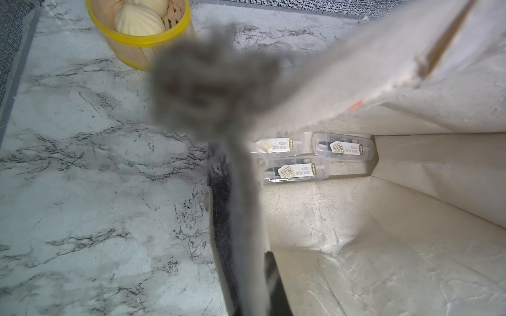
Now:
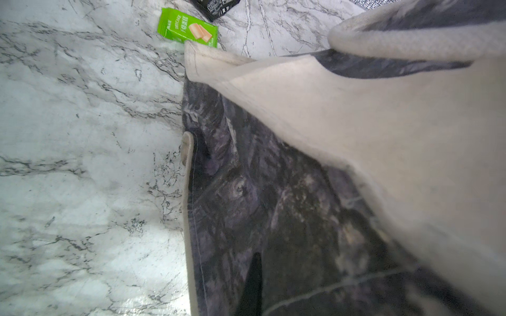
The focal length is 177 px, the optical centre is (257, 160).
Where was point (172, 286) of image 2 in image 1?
[209, 312]
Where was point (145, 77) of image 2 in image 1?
[156, 146]
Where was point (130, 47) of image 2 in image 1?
[141, 127]
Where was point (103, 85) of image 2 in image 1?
[129, 163]
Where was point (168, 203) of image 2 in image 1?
[193, 242]
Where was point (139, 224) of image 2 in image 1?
[174, 265]
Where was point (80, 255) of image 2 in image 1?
[137, 298]
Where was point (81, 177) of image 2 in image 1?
[126, 238]
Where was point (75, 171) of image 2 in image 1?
[122, 235]
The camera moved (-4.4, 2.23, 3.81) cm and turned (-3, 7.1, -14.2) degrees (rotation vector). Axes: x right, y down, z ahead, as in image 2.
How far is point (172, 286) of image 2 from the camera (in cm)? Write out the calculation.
Same point in image 1: (209, 312)
Lens distortion: small, but non-square pixels can throw off triangulation
Depth by eye ≈ 20.5 cm
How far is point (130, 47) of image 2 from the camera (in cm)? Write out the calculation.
Same point in image 1: (141, 127)
Lens distortion: small, but non-square pixels can throw off triangulation
Depth by eye ≈ 23.6 cm
